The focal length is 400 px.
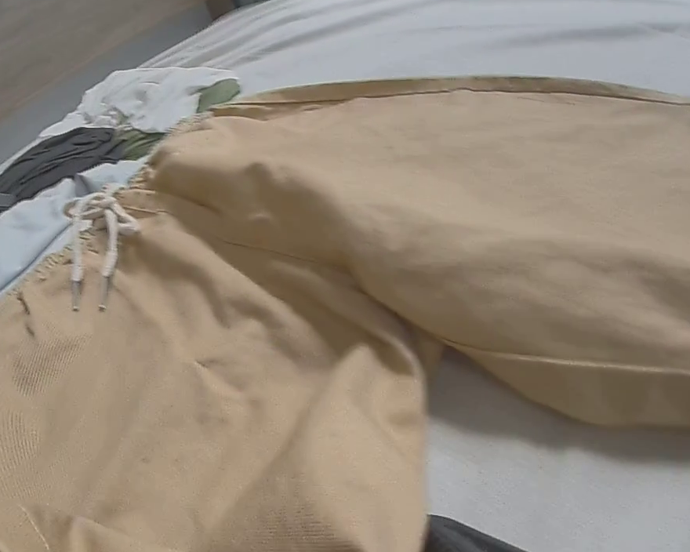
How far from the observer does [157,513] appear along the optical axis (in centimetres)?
12.5

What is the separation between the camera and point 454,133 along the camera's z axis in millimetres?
253

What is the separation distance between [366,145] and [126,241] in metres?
0.17

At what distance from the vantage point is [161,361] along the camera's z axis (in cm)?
17.9

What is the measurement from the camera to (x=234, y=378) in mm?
168

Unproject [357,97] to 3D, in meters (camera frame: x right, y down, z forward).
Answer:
(0.016, -0.153, 0.347)

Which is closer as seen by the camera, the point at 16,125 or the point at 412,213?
the point at 412,213

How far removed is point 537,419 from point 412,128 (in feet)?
0.64

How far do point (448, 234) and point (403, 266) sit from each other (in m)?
0.02

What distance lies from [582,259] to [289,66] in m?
0.47

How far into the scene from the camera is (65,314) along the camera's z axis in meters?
0.23

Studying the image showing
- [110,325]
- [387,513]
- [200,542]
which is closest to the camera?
[387,513]

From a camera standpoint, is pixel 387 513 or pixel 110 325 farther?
pixel 110 325

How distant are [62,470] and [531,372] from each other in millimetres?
195

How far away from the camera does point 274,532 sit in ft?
0.31

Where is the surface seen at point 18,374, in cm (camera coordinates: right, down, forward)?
(-20.0, 6.0, 19.3)

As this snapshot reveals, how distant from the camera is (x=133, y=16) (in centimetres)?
93.3

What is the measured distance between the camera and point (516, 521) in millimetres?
111

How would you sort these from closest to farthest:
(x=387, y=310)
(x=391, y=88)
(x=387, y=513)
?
(x=387, y=513) → (x=387, y=310) → (x=391, y=88)

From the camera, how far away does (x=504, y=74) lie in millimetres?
326

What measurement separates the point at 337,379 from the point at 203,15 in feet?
4.74

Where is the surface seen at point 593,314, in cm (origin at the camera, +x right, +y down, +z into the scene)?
(7.5, 1.0, 11.9)

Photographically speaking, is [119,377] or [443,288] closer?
[443,288]
